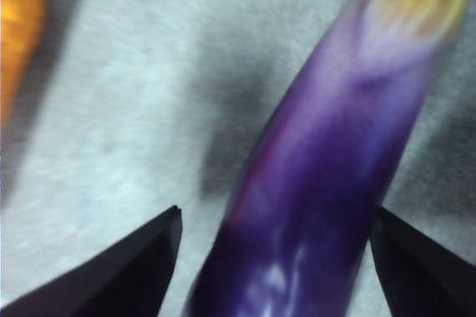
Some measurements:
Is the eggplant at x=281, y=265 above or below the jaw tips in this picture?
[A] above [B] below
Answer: B
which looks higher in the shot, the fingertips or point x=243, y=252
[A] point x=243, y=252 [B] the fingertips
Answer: B
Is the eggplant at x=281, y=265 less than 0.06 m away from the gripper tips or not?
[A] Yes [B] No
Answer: A
